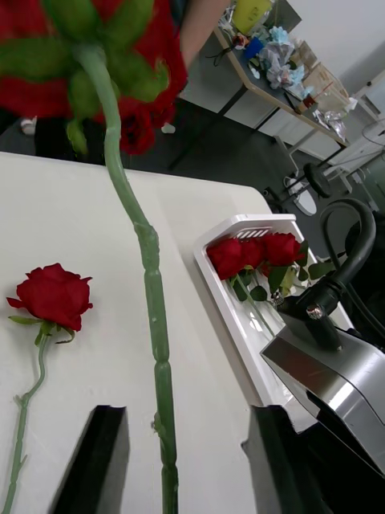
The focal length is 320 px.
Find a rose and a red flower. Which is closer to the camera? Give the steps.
Rose: at (277, 249), depth ≈ 62.6 cm
Red flower: at (54, 293), depth ≈ 34.7 cm
Comparison: 34.7 < 62.6
Answer: red flower
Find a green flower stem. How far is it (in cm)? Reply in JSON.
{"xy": [18, 463], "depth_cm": 30.1}
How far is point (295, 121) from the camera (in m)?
3.626
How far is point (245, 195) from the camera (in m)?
0.909
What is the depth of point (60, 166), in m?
0.522
